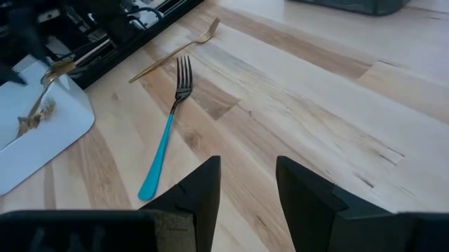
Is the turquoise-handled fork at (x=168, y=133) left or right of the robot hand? left
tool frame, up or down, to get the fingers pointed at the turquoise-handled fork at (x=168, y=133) down
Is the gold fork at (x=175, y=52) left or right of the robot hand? left
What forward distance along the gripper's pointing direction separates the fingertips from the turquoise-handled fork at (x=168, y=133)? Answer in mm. 171 millimetres
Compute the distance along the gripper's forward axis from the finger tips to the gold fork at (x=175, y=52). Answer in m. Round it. 0.32 metres
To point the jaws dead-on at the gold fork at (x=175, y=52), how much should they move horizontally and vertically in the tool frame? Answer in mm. left by 103 millimetres, up by 36 millimetres
